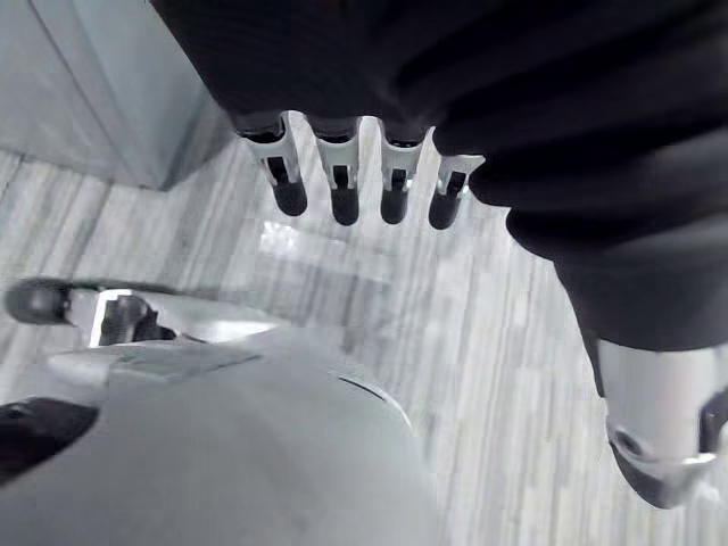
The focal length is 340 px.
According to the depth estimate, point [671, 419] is 9.0 centimeters from the camera.
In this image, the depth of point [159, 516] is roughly 10.6 centimeters.
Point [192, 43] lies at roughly 7.2 centimeters from the camera.
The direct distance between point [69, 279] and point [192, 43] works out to 63.0 centimeters.
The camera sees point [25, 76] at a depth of 35.2 centimeters.
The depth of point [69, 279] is 53.1 centimeters.
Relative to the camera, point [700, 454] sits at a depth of 9.3 centimeters.
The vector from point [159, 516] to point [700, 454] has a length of 15.8 centimeters.
